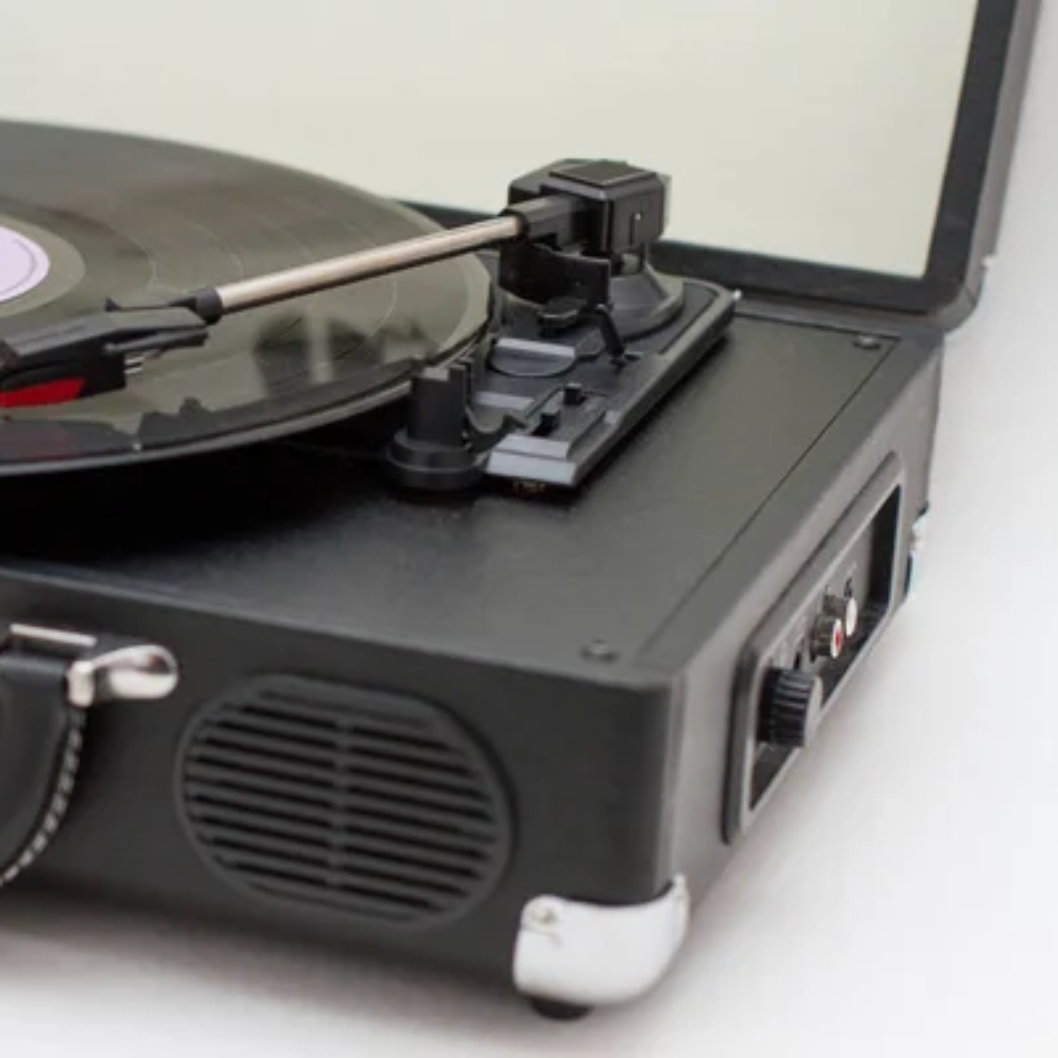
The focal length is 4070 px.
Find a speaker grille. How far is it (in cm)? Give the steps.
Location: (342, 800)
Endpoints: (183, 755), (506, 847)
Apparent span = √((506 − 183)² + (847 − 755)²) = 336 px
True span ≈ 6.5 cm
Distance = focal length × true span / apparent span = 4070 × 6.5 / 336 = 78.7 cm
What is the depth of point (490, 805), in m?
0.779
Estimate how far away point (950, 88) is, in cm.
104.6
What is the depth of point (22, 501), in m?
0.833
